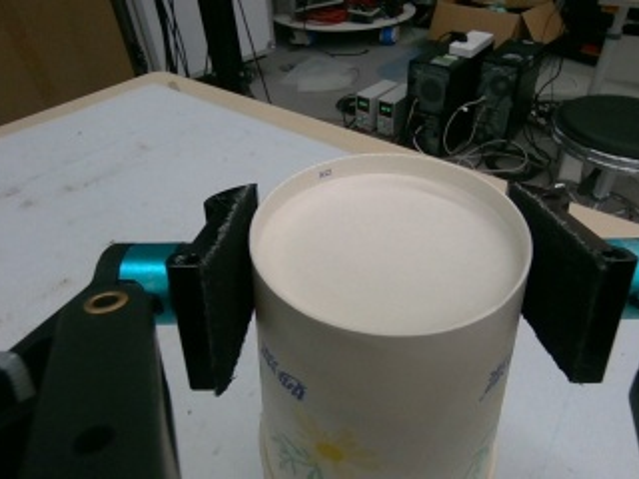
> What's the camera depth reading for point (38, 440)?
0.05 m
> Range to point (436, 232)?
0.09 m
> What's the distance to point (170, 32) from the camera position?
1.24 m
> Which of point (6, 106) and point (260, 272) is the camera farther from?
Point (6, 106)
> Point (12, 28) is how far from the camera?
1.54 m
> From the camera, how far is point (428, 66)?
1.50 m
